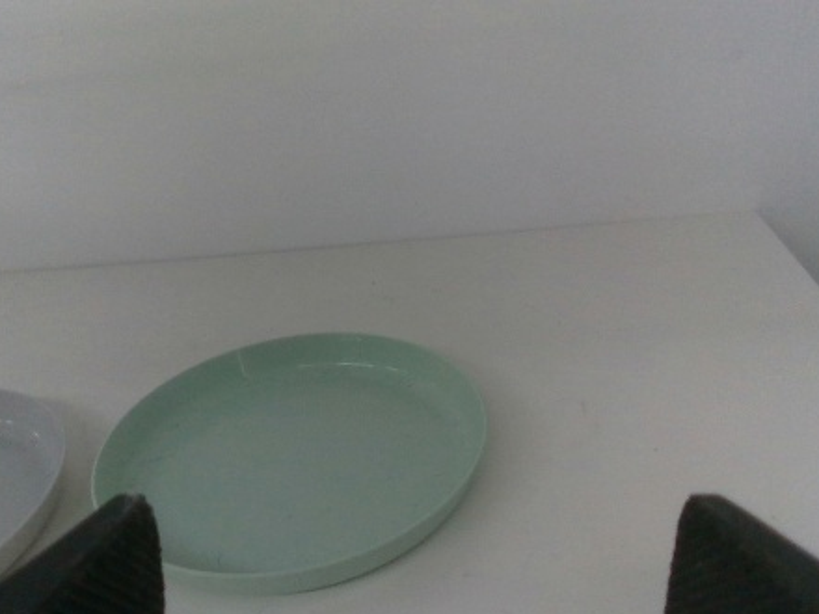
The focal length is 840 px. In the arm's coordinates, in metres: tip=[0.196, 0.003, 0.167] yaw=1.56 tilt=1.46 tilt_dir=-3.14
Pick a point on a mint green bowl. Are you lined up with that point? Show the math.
Mint green bowl: pixel (298, 454)
Going straight down, the gripper lands: below the picture
Error right in the picture: about -0.061 m
Error up in the picture: about 0.248 m
Picture right, in the arm's axes = (cos(yaw), sin(yaw)) = (cos(1.56), sin(1.56)) = (0.011, 1.000)
Picture up, in the arm's axes = (-sin(yaw), cos(yaw)) = (-1.000, 0.011)
Move = error right * picture right + error up * picture up = -0.061 * (0.011, 1.000) + 0.248 * (-1.000, 0.011) = (-0.249, -0.058) m
New position = tip + move = (0.196, 0.003) + (-0.249, -0.058) = (-0.053, -0.055) m
Length of the move = sqrt((-0.249)^2 + (-0.058)^2) = 0.256 m
Lined up (within 0.02 m)? 0.256 >= 0.02, so no
